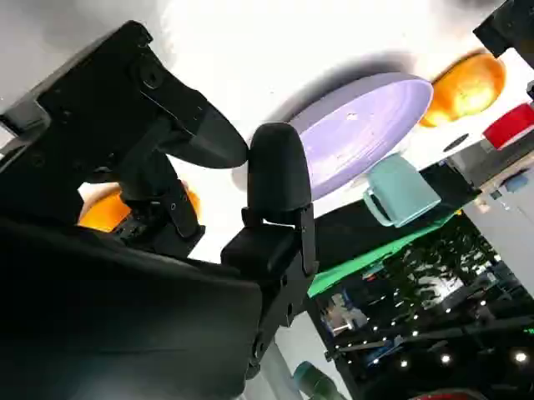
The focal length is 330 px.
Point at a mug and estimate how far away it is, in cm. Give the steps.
Pixel: (403, 192)
Edge pixels: (372, 212), (419, 174)
Apparent size = √((419 - 372)² + (212 - 174)²) = 60 px
Physical size ≈ 9.1 cm
Distance = focal length × physical size / apparent size = 330 × 9.1 / 60 = 50.0 cm
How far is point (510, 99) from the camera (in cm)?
56.6
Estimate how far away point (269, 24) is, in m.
0.167
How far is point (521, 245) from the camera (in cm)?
227.9
